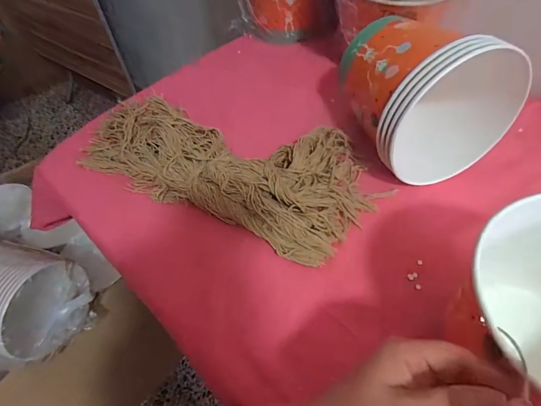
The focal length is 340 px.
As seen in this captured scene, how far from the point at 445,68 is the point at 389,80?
2.13 inches

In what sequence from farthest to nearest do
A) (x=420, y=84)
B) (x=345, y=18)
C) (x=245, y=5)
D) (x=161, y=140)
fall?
(x=245, y=5)
(x=345, y=18)
(x=161, y=140)
(x=420, y=84)

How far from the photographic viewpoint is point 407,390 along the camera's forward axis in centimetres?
20.0

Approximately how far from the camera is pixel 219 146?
1.488 feet

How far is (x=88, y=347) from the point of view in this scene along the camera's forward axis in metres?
0.740

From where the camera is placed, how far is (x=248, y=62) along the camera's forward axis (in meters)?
0.689

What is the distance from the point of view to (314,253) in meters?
0.357

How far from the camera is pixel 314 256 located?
14.06 inches

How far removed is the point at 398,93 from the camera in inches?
13.48

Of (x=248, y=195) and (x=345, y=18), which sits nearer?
(x=248, y=195)

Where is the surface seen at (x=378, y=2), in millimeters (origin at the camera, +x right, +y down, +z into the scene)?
(141, -262, 444)

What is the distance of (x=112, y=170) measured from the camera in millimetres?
457

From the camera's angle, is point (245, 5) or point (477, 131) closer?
point (477, 131)

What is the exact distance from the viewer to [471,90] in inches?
16.21

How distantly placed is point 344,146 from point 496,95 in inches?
7.09

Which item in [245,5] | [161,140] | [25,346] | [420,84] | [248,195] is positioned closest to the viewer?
[420,84]

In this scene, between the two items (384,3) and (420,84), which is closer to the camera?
(420,84)

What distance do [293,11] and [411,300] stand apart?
516mm

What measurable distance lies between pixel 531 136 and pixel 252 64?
491 mm

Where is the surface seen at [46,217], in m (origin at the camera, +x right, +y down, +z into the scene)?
(-0.403, 0.027, 0.614)

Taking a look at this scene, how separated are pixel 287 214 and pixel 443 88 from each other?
26.1cm

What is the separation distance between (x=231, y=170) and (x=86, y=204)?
0.611ft

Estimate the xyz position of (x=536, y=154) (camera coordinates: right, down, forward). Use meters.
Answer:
(0.351, -0.064, 0.449)
